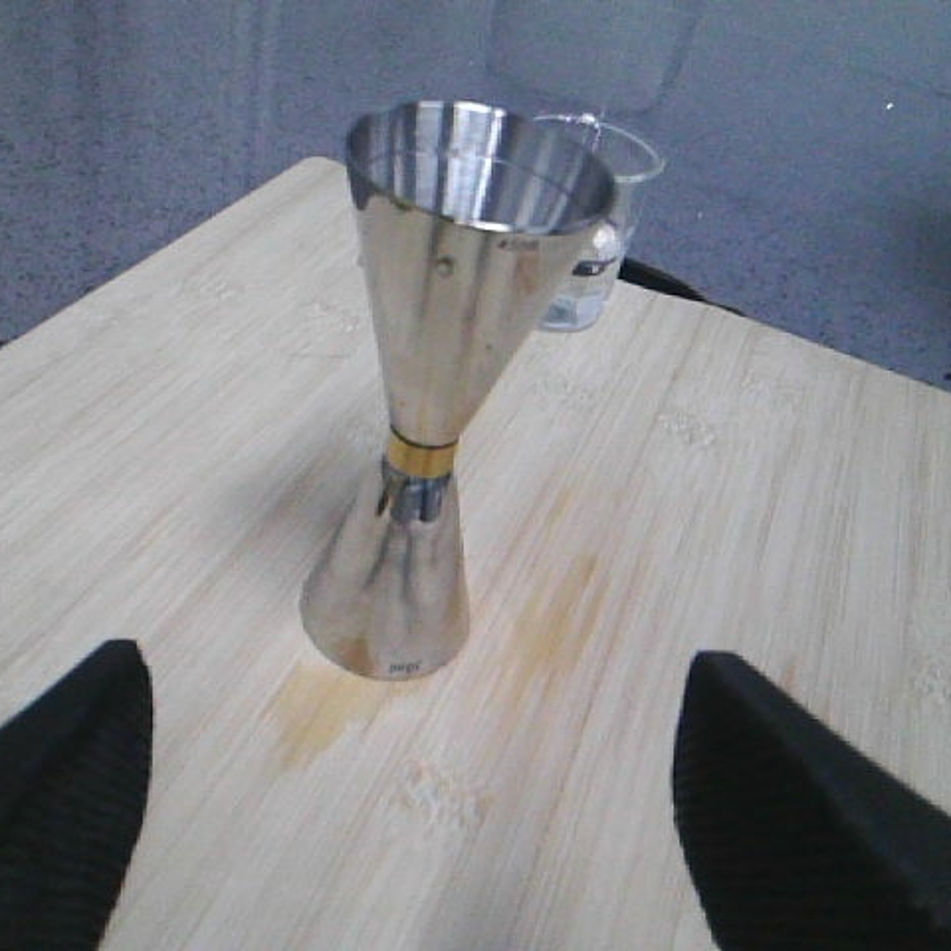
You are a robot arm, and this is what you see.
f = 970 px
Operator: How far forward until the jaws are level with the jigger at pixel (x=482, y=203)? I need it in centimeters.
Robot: 9.1 cm
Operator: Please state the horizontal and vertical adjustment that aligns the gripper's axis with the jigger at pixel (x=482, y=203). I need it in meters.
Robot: right 0.013 m; up 0.048 m
